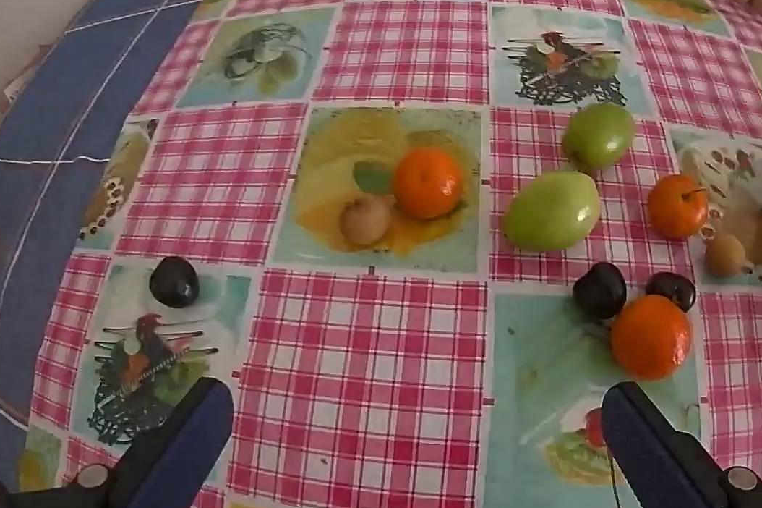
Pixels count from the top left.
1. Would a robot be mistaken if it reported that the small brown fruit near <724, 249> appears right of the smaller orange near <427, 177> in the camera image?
No
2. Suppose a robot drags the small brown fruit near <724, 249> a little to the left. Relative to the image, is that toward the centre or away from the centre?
Toward the centre
